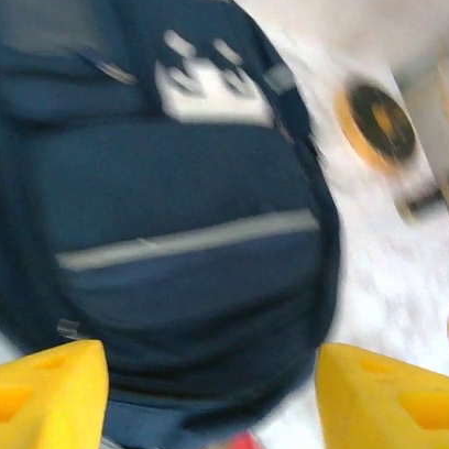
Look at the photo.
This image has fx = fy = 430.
If this photo were printed and then turned round through a half circle, which side would the backpack at (110, 182) be on, left or right?

right

Which direction of camera yaw, left or right, would take the backpack at (110, 182) farther from the middle of the image?

right

